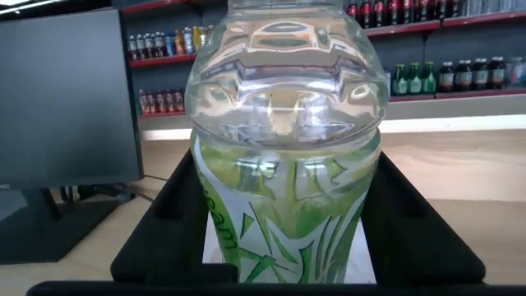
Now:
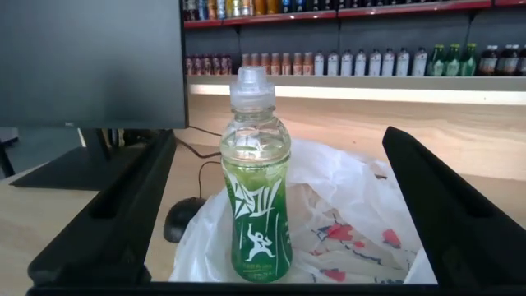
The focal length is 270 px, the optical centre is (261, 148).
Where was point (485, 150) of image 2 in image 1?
[456, 172]
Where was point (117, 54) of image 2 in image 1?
[58, 105]
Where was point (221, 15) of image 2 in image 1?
[189, 49]
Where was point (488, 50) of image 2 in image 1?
[444, 66]
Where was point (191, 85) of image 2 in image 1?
[144, 131]
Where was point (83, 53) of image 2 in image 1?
[19, 105]
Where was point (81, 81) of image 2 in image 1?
[18, 137]
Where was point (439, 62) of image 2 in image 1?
[402, 80]
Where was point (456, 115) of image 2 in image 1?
[423, 140]
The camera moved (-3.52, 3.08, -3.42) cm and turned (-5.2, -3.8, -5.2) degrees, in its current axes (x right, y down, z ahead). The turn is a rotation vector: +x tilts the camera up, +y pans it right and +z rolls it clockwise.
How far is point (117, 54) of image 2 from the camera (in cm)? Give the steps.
Same point in image 1: (58, 105)
Lens distortion: small
Corrected for the turn = (58, 105) rotated by (5.2, 3.8, 5.2) degrees = (86, 65)
Shift in x = 86 - 117 = -31 px
Pixels from centre = 86 - 261 = -175 px
Depth = (focal length · move right - pixels from centre · move ahead) / shift = (270 · (-3.52) - (-175) · (-3.42)) / (-31) = (-950.4 - 598.5) / (-31) = -1548.9 / (-31) = 50.0 cm
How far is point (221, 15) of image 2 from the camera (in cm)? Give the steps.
Same point in image 1: (189, 49)
Lens distortion: small
Corrected for the turn = (189, 49) rotated by (5.2, 3.8, 5.2) degrees = (216, 16)
Shift in x = 216 - 221 = -5 px, too small to triangulate
Depth ≈ 180.2 cm
